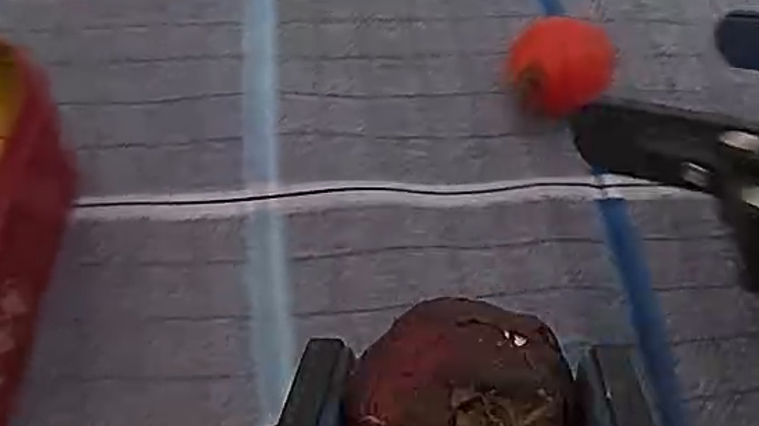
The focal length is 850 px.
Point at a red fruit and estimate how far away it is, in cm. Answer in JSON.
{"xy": [562, 58], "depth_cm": 25.8}
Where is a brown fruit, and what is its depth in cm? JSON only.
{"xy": [461, 408], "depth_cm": 10.2}
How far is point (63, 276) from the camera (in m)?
0.22
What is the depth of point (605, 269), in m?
0.24
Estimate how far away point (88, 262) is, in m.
0.22
